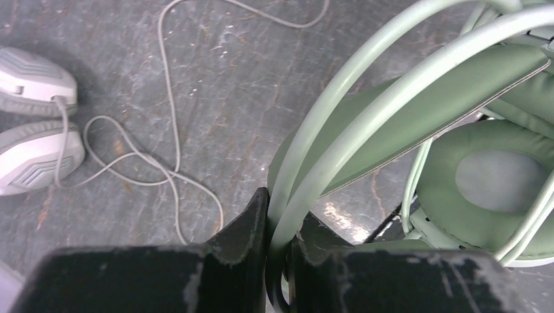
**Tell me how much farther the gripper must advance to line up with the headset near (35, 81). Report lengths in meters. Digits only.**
0.170

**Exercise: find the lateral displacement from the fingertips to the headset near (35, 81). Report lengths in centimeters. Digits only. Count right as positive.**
-25.5

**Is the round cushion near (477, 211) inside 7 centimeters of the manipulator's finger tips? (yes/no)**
No.

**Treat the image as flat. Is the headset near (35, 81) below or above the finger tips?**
Above.

